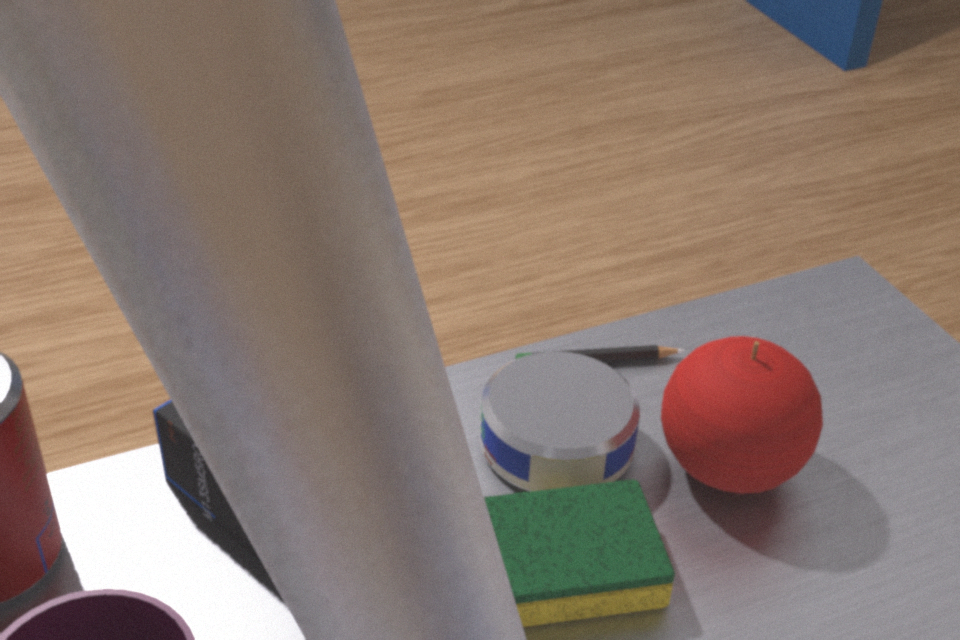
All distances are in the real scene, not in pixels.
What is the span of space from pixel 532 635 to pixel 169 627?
0.184m

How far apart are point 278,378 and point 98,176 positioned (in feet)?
0.153

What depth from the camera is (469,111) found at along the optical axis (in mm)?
2475

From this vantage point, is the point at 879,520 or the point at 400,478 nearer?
the point at 400,478

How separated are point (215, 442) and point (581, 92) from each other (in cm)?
239.2

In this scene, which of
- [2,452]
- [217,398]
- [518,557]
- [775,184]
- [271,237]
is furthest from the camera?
[775,184]

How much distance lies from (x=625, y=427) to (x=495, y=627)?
0.370 m

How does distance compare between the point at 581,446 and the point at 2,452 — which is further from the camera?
the point at 581,446

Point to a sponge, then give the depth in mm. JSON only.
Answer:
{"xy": [581, 551], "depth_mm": 599}

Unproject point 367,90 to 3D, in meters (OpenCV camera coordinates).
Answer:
(-0.227, -0.463, 2.529)

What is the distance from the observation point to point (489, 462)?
66.9 cm

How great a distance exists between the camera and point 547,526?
610 mm

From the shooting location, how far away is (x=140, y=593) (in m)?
0.479

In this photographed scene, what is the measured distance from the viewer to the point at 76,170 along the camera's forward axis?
0.176m

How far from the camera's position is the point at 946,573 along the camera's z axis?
2.058ft

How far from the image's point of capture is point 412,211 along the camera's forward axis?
219.2 cm

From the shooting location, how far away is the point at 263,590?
60.5 cm

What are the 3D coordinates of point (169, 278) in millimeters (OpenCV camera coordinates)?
(-46, -6, 187)
